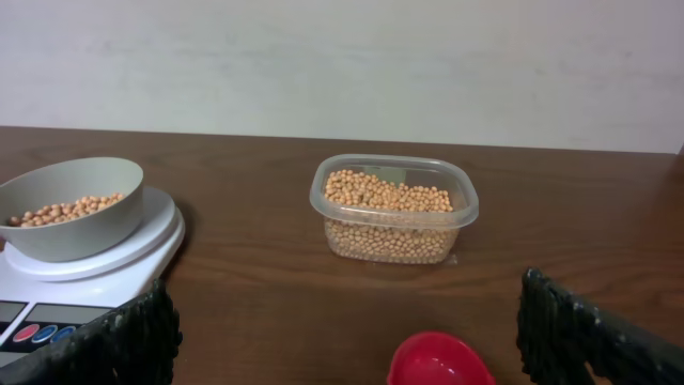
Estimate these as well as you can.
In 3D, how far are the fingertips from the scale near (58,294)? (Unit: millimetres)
Distance is 305 millimeters.

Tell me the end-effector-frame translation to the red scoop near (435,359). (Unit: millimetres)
In the end effector's frame, the offset from the fingertips to the red scoop near (435,359) is 68 millimeters right, 138 millimeters down and 100 millimeters forward.

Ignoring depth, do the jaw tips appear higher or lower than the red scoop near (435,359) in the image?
The jaw tips are higher in the image.

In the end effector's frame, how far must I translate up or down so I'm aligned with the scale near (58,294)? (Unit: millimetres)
In the tool frame, the vertical correction needed to align with the scale near (58,294) is 126 millimeters down.

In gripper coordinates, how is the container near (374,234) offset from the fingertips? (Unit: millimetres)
It's 32 millimeters right, 102 millimeters down and 209 millimeters forward in the gripper's frame.

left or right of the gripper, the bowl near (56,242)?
My answer: left.

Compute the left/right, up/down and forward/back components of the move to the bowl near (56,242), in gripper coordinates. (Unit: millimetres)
In the end effector's own frame, reaching the bowl near (56,242) takes a move of 223 millimeters left, 78 millimeters down and 155 millimeters forward.

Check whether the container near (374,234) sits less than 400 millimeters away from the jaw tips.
yes

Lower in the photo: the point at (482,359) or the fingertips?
The point at (482,359) is lower in the photo.

